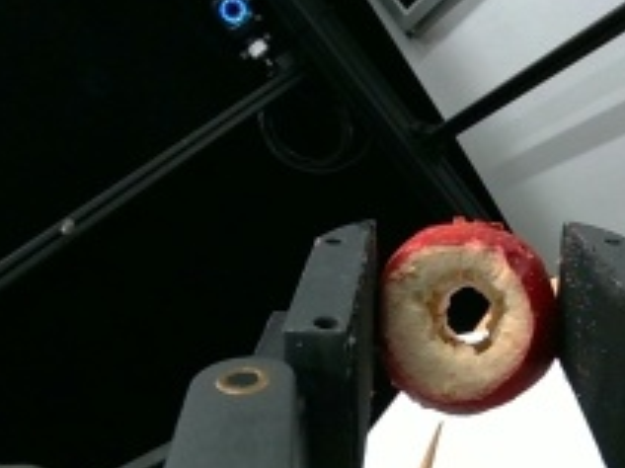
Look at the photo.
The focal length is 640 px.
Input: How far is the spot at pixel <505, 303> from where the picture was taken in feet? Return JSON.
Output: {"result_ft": 0.3}
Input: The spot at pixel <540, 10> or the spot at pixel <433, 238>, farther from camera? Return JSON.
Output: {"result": "spot at pixel <540, 10>"}
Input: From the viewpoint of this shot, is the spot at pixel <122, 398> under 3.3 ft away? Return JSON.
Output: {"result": false}
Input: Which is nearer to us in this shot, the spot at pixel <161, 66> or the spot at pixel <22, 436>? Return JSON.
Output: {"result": "spot at pixel <22, 436>"}
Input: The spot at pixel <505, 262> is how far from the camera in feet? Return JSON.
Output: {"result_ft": 0.3}
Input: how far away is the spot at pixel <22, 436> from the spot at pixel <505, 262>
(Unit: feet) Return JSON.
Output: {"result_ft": 4.4}
